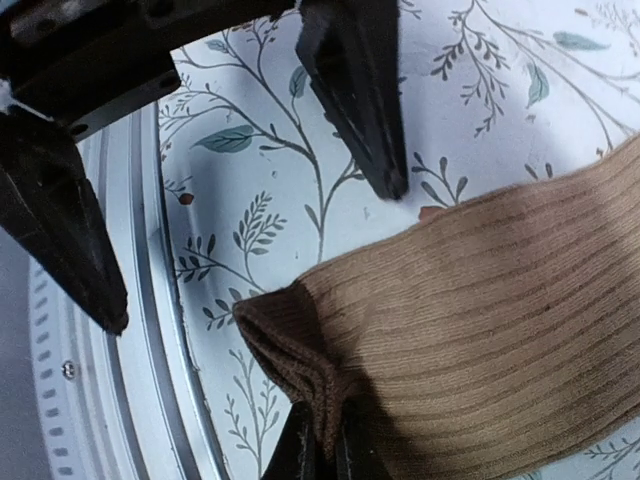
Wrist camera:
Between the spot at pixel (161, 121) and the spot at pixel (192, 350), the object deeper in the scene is the spot at pixel (161, 121).
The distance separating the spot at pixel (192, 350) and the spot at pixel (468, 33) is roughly 18.2 cm.
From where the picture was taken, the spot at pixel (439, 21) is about 13.6 cm away.
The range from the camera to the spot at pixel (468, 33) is 12.9 cm.
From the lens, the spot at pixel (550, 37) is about 11.6 cm away.
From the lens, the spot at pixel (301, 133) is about 13.5 cm away.
